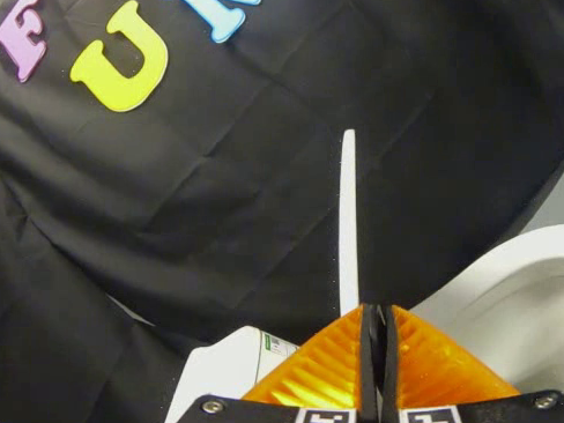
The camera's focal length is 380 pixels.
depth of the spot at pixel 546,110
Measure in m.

About 0.995 m.

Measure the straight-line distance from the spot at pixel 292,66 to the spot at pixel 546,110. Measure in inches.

Close to 33.8 in.

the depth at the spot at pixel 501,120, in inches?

It's roughly 39.1 in from the lens.

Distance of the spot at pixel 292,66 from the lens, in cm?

Around 97.2 cm.

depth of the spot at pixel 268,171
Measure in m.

About 1.054 m.

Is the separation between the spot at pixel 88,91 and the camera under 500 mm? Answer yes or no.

No.

